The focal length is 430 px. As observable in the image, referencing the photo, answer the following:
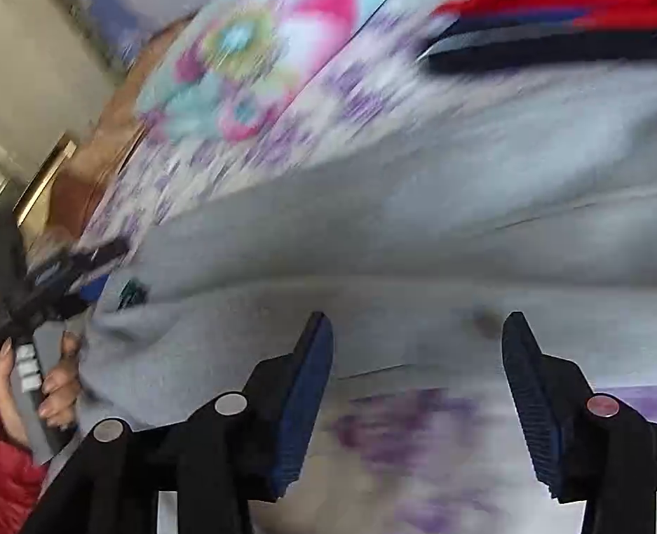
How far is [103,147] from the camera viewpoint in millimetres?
710

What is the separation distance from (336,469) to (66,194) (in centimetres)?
76.6

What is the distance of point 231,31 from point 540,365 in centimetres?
39.5

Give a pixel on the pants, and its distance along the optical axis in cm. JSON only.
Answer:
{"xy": [556, 185], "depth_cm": 18.1}

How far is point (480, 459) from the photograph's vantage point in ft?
0.470

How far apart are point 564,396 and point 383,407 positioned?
115mm

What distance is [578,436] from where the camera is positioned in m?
0.068

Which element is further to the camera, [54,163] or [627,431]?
[54,163]

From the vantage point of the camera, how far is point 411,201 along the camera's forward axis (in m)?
0.230

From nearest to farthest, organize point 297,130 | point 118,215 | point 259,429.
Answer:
point 259,429 → point 297,130 → point 118,215

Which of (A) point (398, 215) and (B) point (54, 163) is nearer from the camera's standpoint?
(A) point (398, 215)

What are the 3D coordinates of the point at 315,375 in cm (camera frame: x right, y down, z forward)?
(-0.4, 2.7, 10.8)

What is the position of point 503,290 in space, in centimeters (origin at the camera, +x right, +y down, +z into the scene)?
(6.8, 1.0, 16.0)

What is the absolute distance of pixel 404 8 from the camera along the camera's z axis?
401 mm

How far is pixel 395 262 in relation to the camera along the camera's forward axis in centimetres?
22.0

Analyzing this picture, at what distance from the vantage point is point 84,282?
1.293 feet

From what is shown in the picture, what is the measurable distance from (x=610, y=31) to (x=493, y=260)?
0.161 m

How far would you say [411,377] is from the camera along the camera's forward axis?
0.179m
